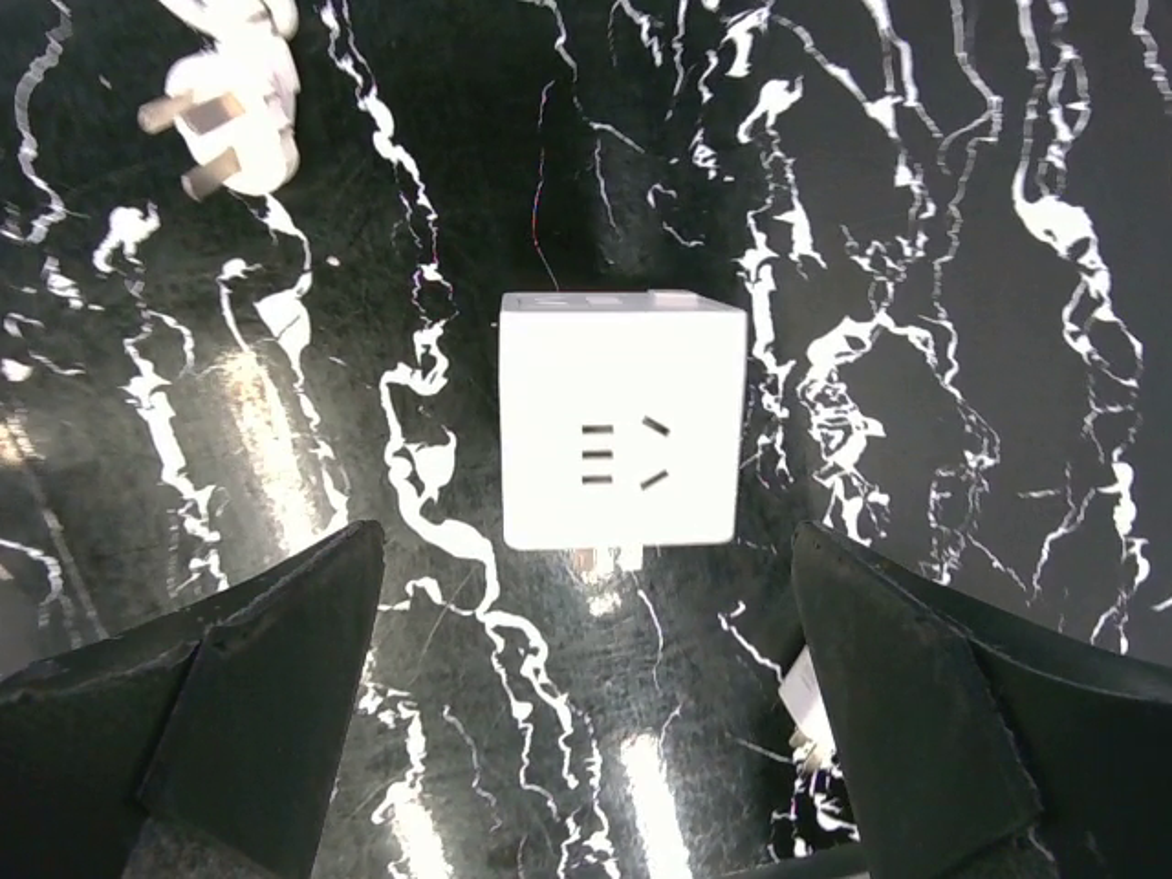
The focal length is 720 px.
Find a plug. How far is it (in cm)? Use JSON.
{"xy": [229, 96], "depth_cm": 17.6}
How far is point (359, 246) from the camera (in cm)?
21.0
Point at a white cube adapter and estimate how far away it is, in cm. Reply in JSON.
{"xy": [619, 383], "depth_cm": 16.9}
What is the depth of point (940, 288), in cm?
23.3
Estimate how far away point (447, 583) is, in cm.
24.3
